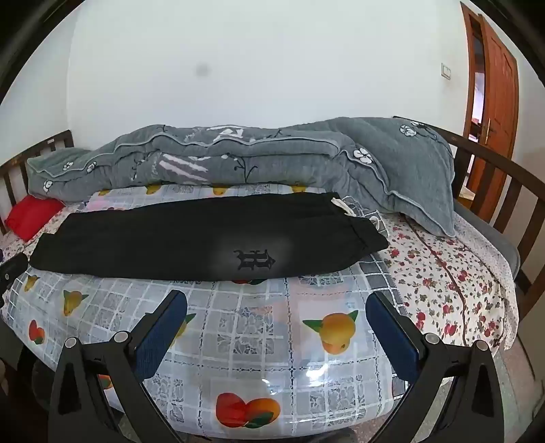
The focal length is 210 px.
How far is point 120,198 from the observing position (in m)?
0.58

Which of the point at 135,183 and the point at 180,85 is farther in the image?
the point at 180,85

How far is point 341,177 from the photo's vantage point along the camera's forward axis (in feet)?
1.94

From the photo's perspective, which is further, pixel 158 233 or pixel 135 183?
pixel 135 183

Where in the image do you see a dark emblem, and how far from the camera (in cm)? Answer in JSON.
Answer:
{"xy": [255, 259], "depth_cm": 36.1}

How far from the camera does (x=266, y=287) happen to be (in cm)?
33.6

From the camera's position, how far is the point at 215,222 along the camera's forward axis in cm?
47.2

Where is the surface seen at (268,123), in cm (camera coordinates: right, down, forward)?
(-3.5, -46.7, 81.7)

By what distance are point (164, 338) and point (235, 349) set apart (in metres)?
0.20

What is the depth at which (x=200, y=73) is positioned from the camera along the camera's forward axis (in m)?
0.67

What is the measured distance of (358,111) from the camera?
789 millimetres

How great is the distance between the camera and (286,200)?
22.00 inches

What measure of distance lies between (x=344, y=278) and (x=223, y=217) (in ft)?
1.01

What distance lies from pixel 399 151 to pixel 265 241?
0.49 metres

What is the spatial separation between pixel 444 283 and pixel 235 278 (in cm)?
41.0

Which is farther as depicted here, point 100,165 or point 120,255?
point 100,165

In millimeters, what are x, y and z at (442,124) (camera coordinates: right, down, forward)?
(943, -608, 795)

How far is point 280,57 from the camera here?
0.66m

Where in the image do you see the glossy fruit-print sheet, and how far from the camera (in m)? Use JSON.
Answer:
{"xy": [259, 327], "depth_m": 0.272}
